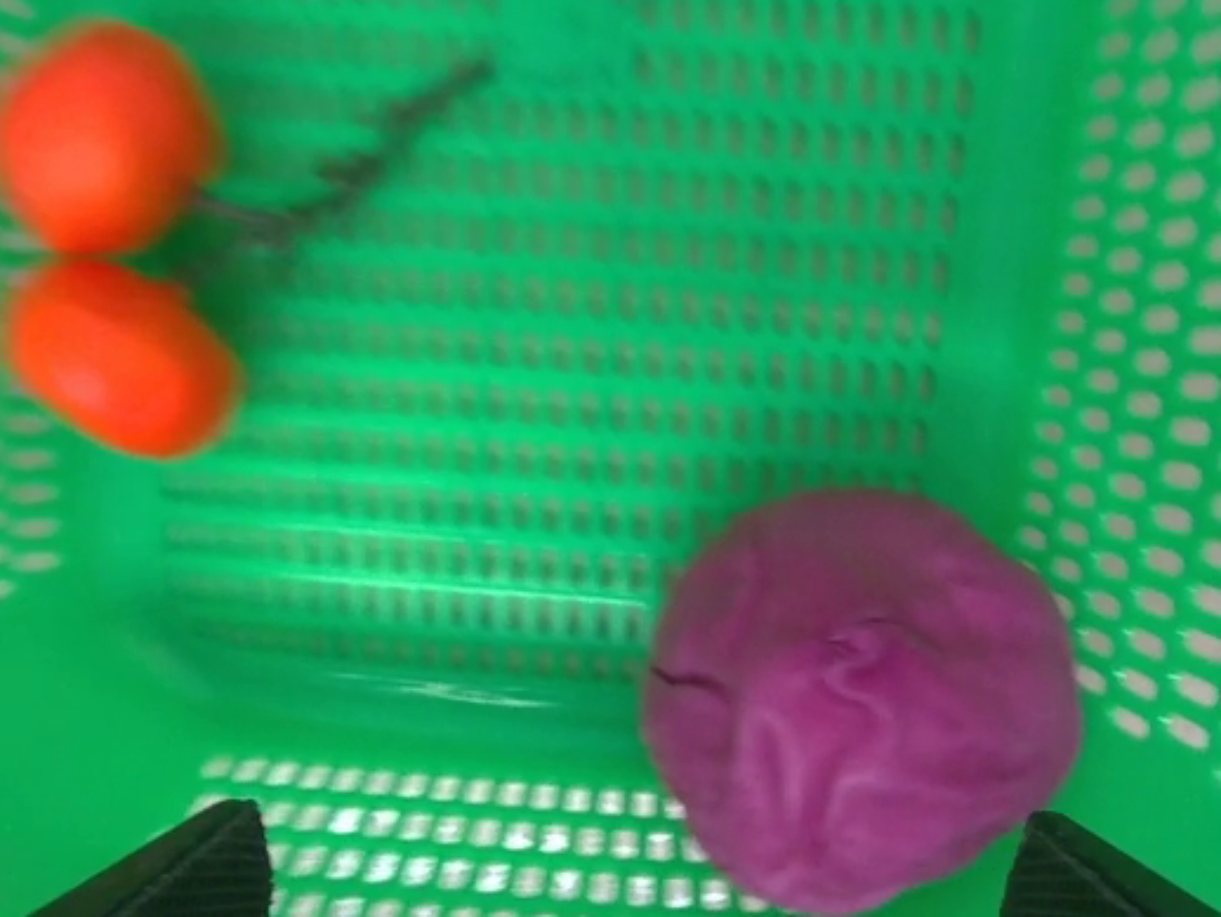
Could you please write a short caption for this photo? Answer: A purple cabbage and two round red-orange items sit in a green plastic basket with holes.
the cabbage @ x=863, y=696 how wide
In centimetres, please. Digits only. Answer: 7.3
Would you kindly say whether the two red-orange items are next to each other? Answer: Yes, the two red-orange items are right next to each other.
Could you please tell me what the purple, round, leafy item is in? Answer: A green plastic basket
